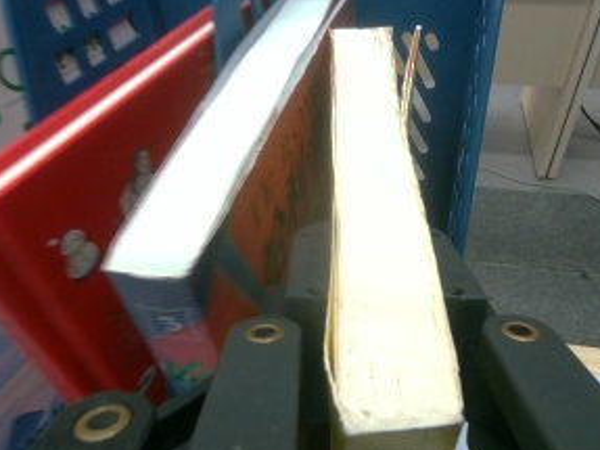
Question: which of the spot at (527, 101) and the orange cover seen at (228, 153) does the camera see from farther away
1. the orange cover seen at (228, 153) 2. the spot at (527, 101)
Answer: 2. the spot at (527, 101)

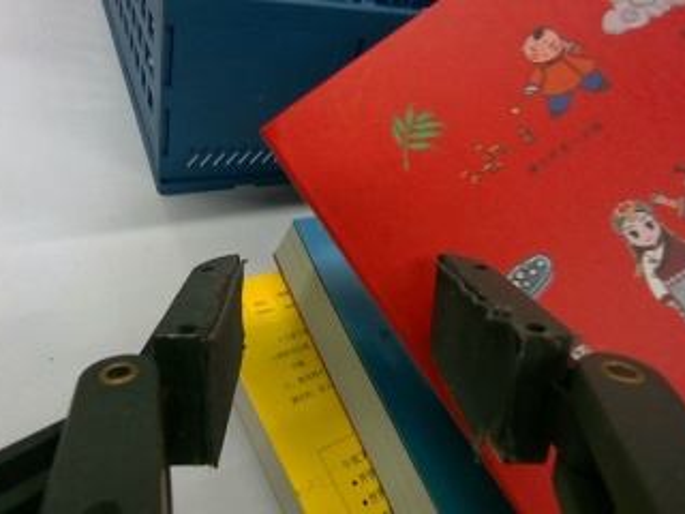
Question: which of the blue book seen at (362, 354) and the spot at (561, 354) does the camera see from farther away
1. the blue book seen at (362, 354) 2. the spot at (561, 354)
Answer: 1. the blue book seen at (362, 354)

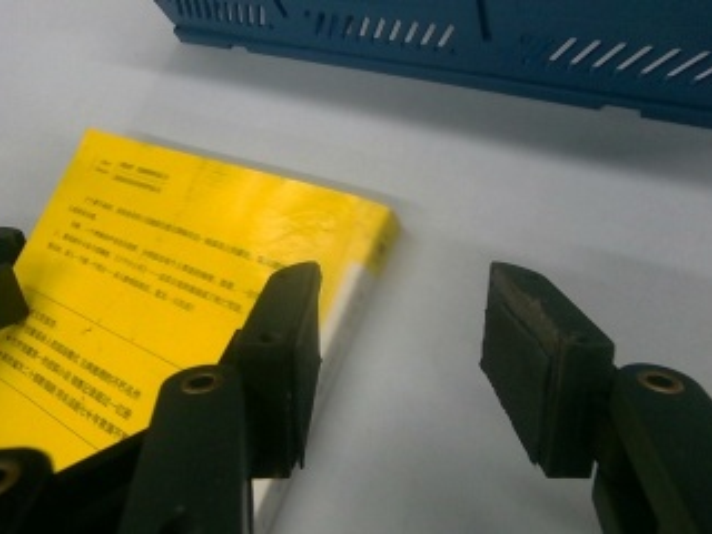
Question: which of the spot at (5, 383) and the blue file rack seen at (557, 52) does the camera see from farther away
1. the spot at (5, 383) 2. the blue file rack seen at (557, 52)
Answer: 1. the spot at (5, 383)

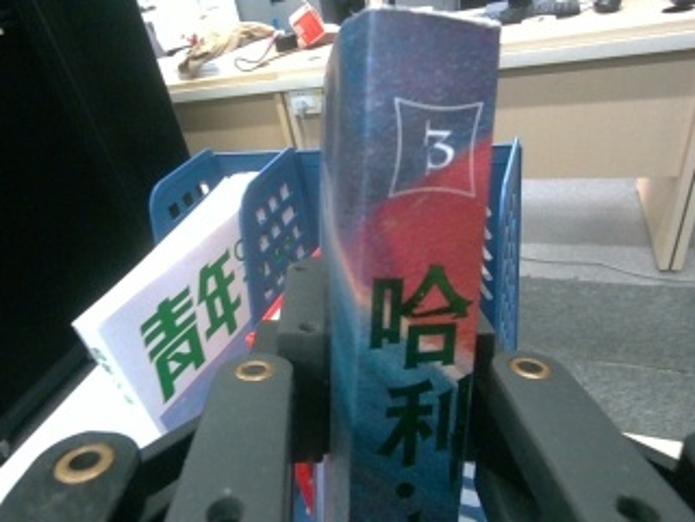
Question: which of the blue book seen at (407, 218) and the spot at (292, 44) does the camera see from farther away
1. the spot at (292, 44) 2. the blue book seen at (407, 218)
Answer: 1. the spot at (292, 44)

